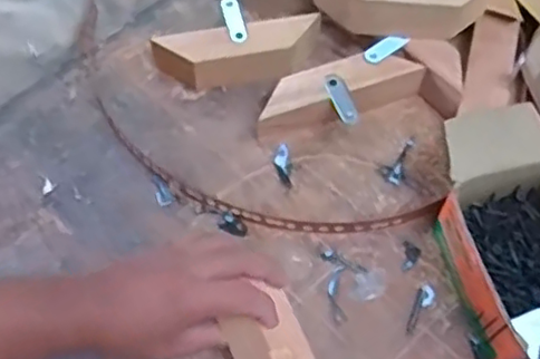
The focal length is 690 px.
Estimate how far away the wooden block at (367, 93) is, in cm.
63.0
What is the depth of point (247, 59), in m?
0.625
